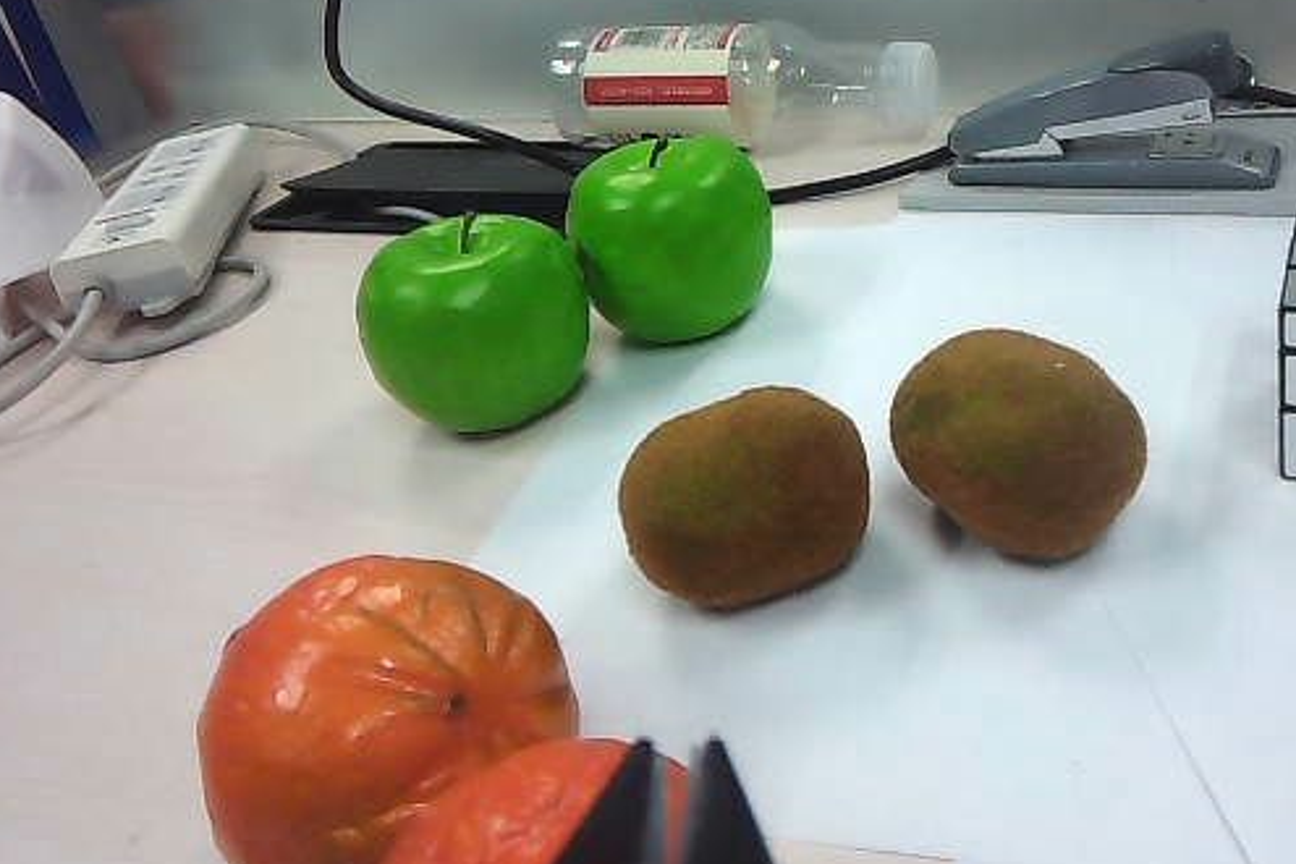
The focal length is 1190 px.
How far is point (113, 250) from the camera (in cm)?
55.1
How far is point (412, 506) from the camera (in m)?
0.41
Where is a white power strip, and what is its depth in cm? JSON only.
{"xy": [158, 231], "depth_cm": 56.2}
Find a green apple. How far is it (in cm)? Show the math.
Position in the image: (472, 302)
Edges: (360, 323), (587, 323)
Size in pixels = 587 - 360 = 227 px
True size ≈ 7.8 cm
Depth = focal length × true size / size in pixels = 1190 × 7.8 / 227 = 40.9 cm
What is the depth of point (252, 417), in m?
0.48
